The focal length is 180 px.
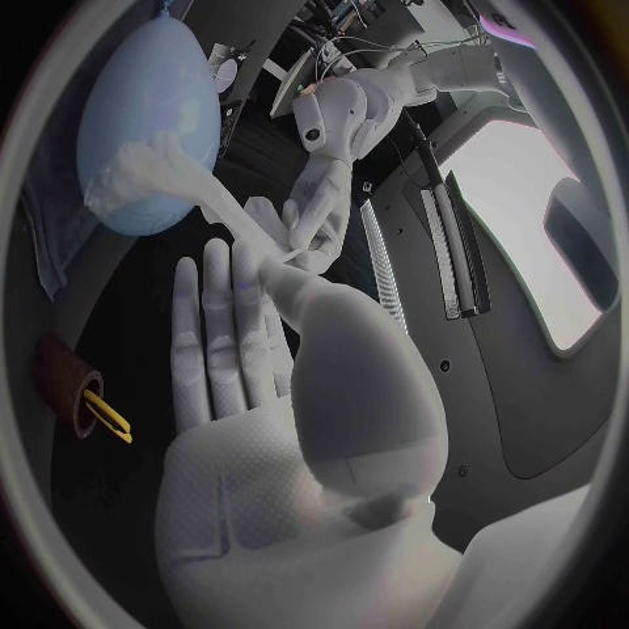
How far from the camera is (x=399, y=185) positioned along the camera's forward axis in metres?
2.293

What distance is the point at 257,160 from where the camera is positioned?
1276mm

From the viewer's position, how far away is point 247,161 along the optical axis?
1.170m

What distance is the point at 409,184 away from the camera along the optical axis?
2.106 m

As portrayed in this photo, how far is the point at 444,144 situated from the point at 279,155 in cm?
216.9

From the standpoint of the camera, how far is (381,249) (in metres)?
2.272

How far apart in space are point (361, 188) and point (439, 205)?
111.44 inches

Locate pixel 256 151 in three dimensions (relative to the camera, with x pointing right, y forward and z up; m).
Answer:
(-0.497, 1.321, 1.201)

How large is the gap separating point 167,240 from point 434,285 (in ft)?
6.900

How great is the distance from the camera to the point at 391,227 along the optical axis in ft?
7.395

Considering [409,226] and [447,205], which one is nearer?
[447,205]

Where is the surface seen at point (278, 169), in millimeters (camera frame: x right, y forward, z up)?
(-302, 1460, 1106)

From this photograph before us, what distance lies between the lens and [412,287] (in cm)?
175.1

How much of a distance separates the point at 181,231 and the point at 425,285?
80.72 inches

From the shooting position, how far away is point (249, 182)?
1.103m

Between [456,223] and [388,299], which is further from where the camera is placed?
[388,299]

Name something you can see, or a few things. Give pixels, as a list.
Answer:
- balloon (146, 106)
- dark red holder (63, 372)

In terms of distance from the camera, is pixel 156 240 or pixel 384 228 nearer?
pixel 156 240
